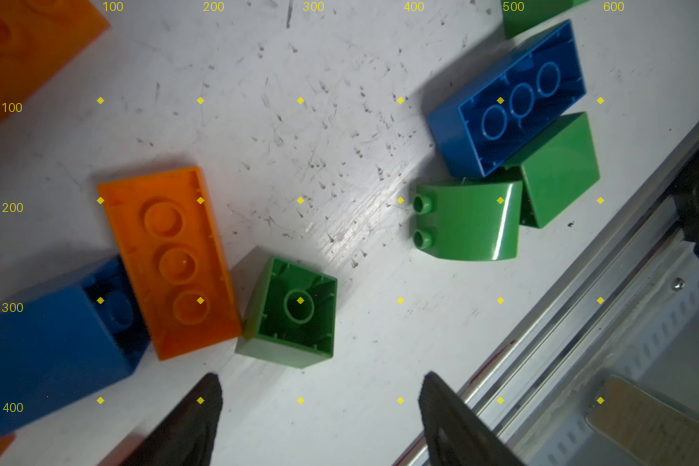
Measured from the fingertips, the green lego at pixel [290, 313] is 1.0 inches away.
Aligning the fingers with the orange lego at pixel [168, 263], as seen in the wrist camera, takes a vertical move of 1.3 inches up.
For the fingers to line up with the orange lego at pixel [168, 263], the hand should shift 2.1 inches left.
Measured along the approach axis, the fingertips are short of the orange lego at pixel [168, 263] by 0.9 inches.
